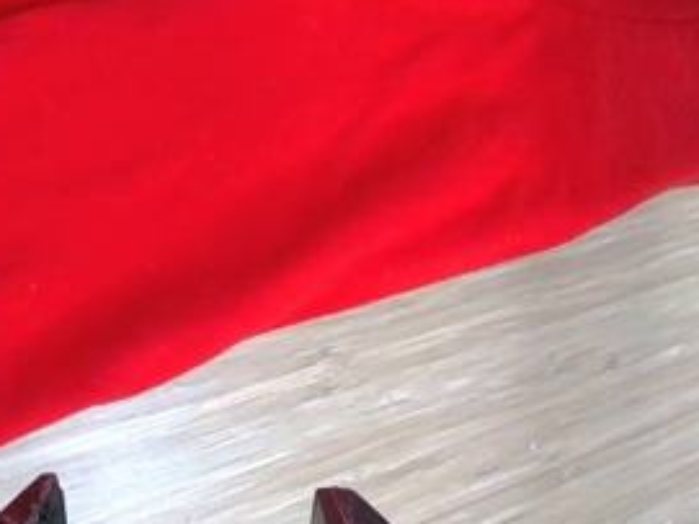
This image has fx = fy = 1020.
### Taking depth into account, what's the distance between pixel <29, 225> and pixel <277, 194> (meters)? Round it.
Just about 0.08 m.

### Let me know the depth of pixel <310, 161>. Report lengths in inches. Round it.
Somewhere near 12 in.

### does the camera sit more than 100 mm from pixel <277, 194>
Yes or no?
yes

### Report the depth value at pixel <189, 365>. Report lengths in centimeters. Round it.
Estimated at 29 cm.

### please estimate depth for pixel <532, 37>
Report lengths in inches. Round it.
Roughly 14 in.

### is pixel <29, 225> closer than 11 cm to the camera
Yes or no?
no

